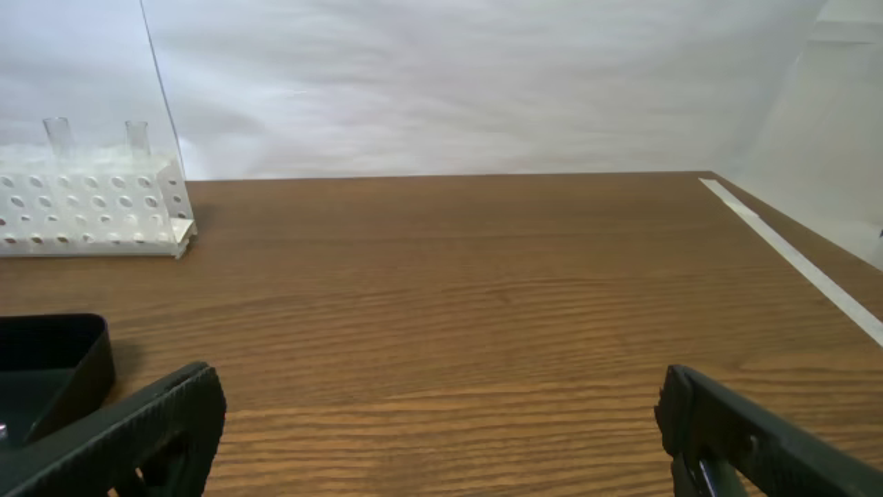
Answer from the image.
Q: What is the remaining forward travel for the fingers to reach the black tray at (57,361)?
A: 160 millimeters
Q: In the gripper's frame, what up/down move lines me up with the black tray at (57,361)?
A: 139 millimeters down
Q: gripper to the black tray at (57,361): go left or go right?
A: left
